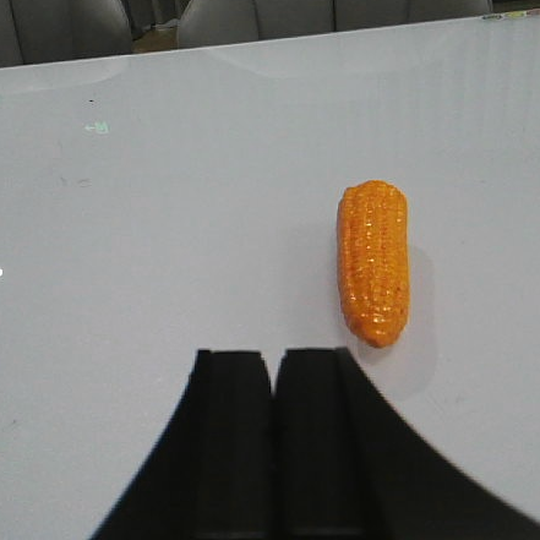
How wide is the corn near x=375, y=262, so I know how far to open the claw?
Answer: 4.1 cm
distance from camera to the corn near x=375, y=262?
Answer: 33.9 cm
